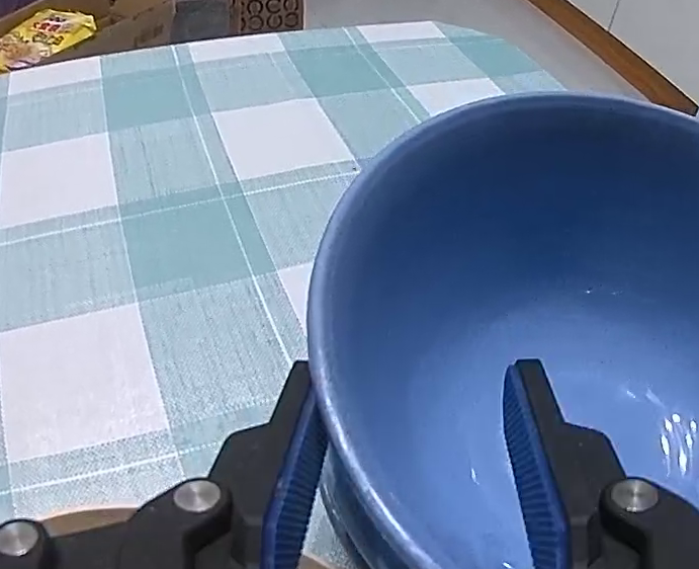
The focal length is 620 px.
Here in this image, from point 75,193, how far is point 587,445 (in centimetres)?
33.5

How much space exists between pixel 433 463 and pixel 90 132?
0.335 m

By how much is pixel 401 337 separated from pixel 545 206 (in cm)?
6.9

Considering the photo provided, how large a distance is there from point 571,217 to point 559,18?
168.2 centimetres

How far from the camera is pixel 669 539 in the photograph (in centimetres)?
6.7

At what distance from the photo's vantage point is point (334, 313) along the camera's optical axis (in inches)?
5.29

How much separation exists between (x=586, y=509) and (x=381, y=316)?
0.092 metres

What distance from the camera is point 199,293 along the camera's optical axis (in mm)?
308

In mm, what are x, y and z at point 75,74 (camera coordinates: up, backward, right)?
(156, -431, -218)

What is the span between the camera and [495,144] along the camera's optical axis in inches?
7.24

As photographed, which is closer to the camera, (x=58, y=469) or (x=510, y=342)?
(x=510, y=342)

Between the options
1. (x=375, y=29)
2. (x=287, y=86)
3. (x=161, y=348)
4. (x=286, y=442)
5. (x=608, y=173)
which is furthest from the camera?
(x=375, y=29)

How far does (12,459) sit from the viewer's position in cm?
23.5

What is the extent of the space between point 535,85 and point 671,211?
32.9 cm

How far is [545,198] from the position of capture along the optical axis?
19.5 cm

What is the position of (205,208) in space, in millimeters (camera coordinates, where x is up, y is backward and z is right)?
(42, -348, -83)

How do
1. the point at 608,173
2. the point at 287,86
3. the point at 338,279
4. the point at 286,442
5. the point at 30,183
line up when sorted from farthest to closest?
1. the point at 287,86
2. the point at 30,183
3. the point at 608,173
4. the point at 338,279
5. the point at 286,442

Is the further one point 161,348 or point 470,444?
point 161,348

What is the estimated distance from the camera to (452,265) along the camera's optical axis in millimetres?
185

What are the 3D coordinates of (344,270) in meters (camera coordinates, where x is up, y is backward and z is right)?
(0.003, -0.145, -0.001)

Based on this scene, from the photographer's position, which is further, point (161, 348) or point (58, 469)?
point (161, 348)

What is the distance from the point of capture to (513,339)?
0.195m

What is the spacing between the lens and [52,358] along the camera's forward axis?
0.271 metres
